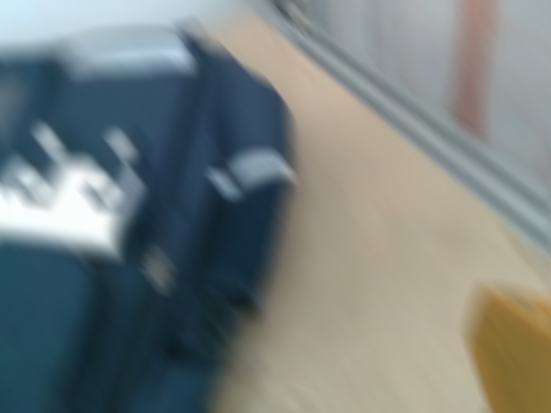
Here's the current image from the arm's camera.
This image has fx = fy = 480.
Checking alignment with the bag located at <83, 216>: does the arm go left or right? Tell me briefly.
Aligning the TCP with the bag located at <83, 216> requires a shift to the left.
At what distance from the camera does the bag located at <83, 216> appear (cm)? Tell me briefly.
Looking through the camera, the bag located at <83, 216> is about 29.6cm away.
